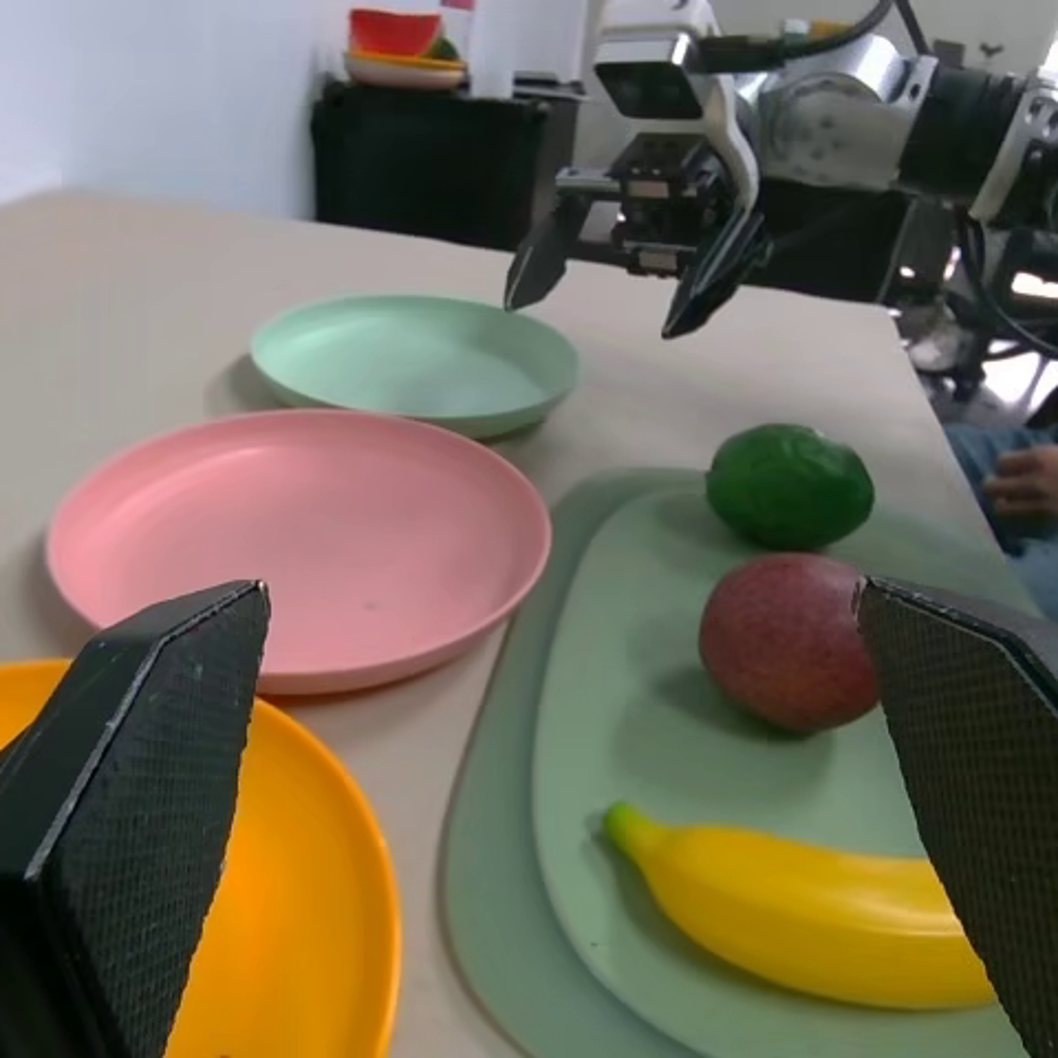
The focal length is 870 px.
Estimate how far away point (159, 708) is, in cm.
7.2
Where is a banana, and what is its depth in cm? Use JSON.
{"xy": [825, 924], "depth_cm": 19.8}
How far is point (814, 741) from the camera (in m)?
0.283
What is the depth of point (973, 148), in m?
0.369
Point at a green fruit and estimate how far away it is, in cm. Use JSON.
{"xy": [785, 486], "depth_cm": 36.6}
